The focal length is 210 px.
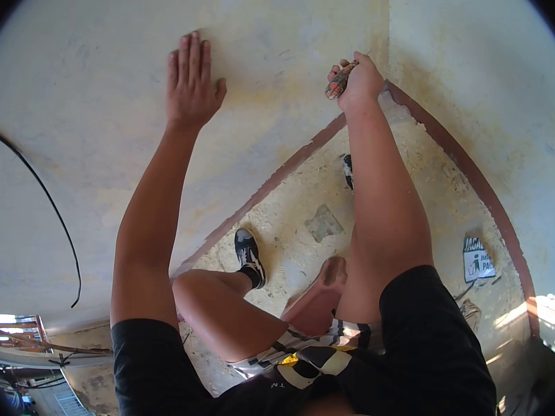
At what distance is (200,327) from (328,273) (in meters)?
0.40

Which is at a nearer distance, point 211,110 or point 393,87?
point 211,110

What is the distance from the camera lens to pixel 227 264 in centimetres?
90.0

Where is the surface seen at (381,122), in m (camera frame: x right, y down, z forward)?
(0.132, -0.108, 0.233)

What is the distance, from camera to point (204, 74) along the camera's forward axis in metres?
0.27

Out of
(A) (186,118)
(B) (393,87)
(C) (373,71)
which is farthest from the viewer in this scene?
(B) (393,87)

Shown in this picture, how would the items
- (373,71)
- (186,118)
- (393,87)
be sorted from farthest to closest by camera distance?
(393,87)
(186,118)
(373,71)

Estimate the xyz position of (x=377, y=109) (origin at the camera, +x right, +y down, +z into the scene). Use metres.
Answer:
(0.131, -0.129, 0.236)

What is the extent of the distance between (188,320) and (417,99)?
3.071 feet

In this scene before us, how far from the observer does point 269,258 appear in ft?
2.73

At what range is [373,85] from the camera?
0.23m

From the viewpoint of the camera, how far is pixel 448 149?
590mm

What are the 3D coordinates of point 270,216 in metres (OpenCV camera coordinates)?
(-0.026, 0.032, 0.849)

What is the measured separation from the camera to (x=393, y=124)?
68.9cm

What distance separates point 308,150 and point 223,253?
56.2cm

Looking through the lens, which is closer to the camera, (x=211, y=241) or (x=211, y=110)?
(x=211, y=110)

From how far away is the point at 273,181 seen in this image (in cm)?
78.5

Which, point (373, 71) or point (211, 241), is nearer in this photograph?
point (373, 71)

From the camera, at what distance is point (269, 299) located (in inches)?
32.15

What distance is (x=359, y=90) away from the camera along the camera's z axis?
24.0 cm

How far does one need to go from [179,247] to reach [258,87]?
59.6 cm

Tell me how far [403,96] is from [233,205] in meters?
0.76

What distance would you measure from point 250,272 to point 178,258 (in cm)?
29.6
